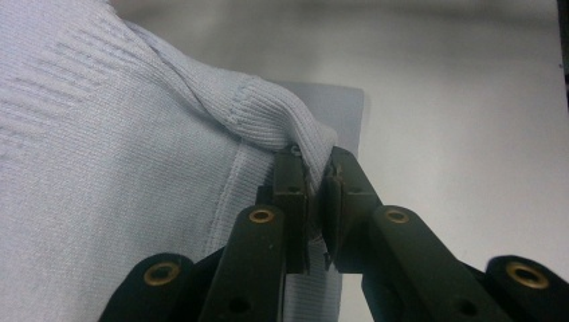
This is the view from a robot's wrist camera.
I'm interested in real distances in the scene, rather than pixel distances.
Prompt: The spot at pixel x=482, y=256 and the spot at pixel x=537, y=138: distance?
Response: Straight line: 68 mm.

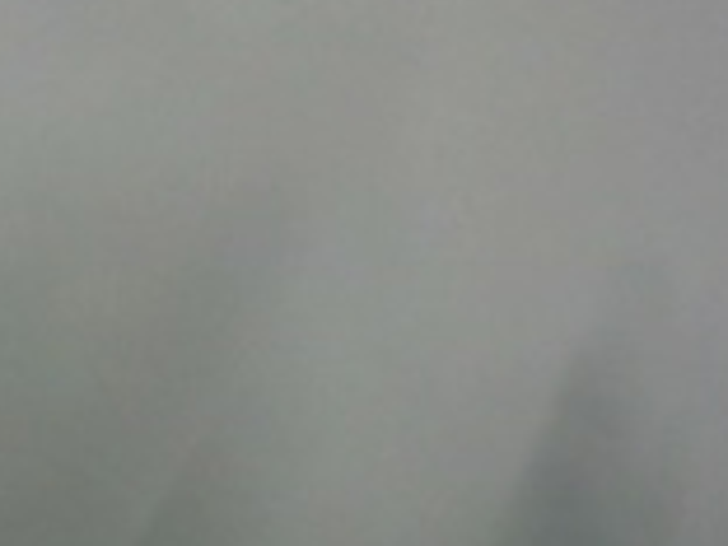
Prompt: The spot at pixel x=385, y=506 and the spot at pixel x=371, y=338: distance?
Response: Straight line: 25 mm.

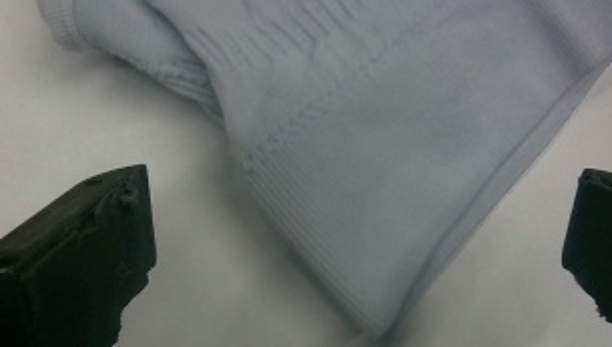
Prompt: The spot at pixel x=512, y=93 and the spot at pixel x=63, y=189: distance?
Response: Straight line: 160 mm.

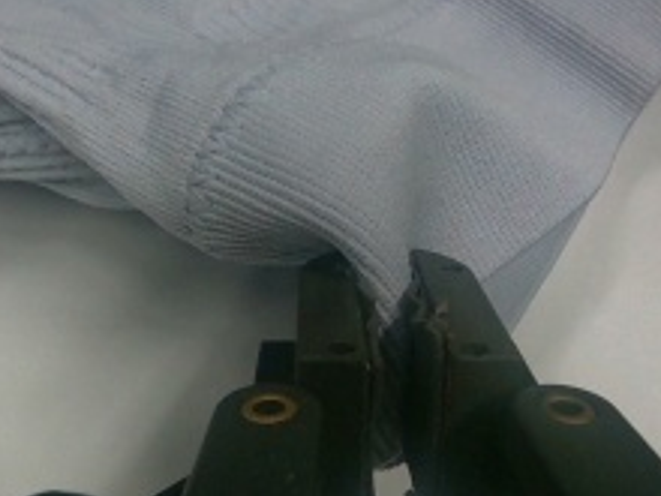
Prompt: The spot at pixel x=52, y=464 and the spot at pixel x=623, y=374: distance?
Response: Straight line: 131 mm.

